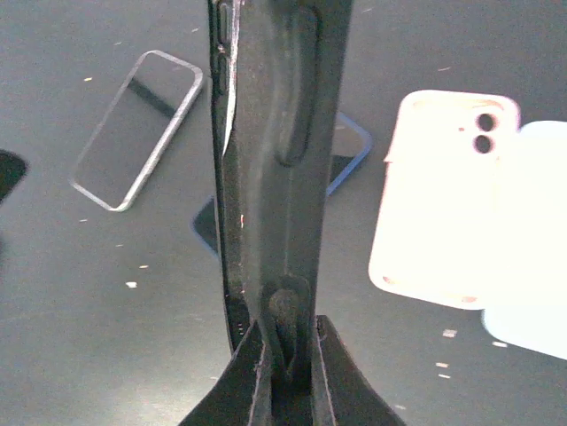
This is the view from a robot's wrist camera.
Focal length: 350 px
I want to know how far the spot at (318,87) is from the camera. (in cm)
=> 5.3
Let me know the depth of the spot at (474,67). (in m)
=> 0.265
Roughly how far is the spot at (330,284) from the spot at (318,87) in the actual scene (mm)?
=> 215
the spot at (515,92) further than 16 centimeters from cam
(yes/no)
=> yes
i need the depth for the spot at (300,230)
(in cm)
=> 6.1
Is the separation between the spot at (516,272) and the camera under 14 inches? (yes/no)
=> yes
